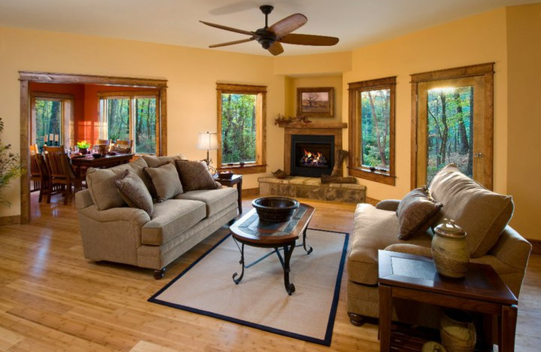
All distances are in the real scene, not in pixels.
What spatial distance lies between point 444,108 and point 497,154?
1006 mm

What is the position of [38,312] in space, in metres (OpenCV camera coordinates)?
(-1.76, 1.03, 2.52)

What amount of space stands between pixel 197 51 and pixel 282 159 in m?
2.70

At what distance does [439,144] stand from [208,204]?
3.43 metres

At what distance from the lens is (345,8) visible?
13.2 ft

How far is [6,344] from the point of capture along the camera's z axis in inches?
84.4

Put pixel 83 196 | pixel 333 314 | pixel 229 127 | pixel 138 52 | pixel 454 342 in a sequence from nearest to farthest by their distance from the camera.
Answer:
pixel 454 342
pixel 333 314
pixel 83 196
pixel 138 52
pixel 229 127

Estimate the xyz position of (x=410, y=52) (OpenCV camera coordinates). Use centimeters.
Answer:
(216, -190, 512)

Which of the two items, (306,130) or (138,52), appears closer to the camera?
(138,52)

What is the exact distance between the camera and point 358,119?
252 inches

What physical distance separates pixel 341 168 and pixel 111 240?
4.64 metres

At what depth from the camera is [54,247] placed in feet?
12.8

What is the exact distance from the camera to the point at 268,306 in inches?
103

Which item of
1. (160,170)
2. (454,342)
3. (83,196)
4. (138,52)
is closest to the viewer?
(454,342)

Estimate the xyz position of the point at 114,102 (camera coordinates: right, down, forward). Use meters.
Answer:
(-4.17, -1.96, 8.89)

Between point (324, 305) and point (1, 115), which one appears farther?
point (1, 115)

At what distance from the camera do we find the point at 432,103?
4.92 m

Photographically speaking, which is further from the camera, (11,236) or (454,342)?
(11,236)

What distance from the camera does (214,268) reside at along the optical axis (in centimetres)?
334

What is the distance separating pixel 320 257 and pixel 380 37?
375 cm

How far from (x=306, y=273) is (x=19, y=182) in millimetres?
4363

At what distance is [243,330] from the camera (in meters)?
2.32

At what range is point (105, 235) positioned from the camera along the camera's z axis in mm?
3217
